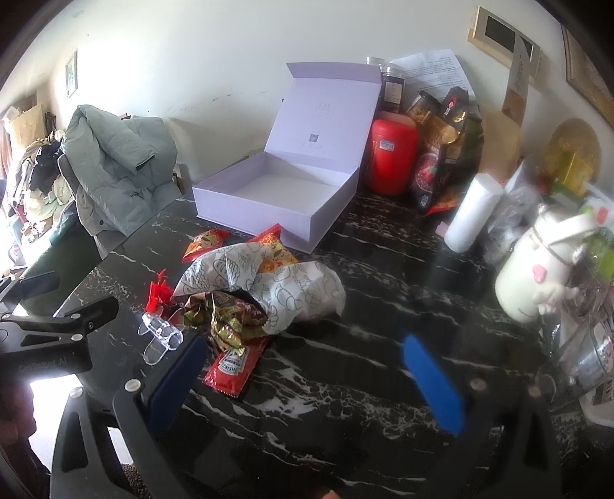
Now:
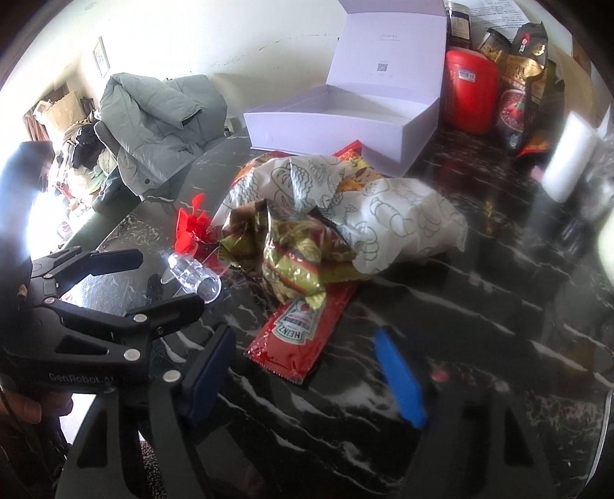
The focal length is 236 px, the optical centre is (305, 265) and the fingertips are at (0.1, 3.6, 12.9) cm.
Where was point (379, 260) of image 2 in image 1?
[279, 325]
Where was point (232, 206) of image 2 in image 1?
[187, 284]
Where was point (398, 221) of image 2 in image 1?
[291, 301]
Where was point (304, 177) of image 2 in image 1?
[234, 269]
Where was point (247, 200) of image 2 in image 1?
[198, 281]
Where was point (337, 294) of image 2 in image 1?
[256, 344]
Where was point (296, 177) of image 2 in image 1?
[229, 269]
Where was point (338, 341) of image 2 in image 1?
[259, 373]
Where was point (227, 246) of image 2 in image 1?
[189, 317]
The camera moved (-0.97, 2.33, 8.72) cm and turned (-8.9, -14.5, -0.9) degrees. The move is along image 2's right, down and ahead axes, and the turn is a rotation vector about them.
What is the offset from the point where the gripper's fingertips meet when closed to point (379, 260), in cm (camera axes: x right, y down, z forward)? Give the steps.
Same point in image 1: (279, 325)
Lens distortion: small
With the camera's turn undone = (279, 325) rotated by (8.9, 14.5, 0.9) degrees = (338, 287)
Parallax in x = 338 - 379 = -41 px
Pixels from centre = 338 - 305 = 33 px
Depth = (focal length * move right - pixels from centre * move ahead) / parallax = (236 * (-0.97) - 33 * 8.72) / (-41) = (-228.92 - 287.76) / (-41) = -516.68 / (-41) = 12.6 cm
Right of the camera ≈ 4.1 cm
Down from the camera ≈ -0.3 cm
From the fingertips = (right, down, depth) - fingertips = (4.1, -0.3, 12.6) - (0.1, 3.6, 12.9) = (4.0, -3.9, -0.3) cm
Between the fingers? no
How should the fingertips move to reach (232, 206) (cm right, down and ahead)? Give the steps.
Same point in image 1: (187, 284)
Lens distortion: too large to triangulate
Estimated depth ≈ 16.3 cm
Right of the camera ≈ -5.3 cm
Down from the camera ≈ -4.3 cm
From the fingertips = (right, down, depth) - fingertips = (-5.3, -4.3, 16.3) - (0.1, 3.6, 12.9) = (-5.4, -7.9, 3.4) cm
Between the fingers? no
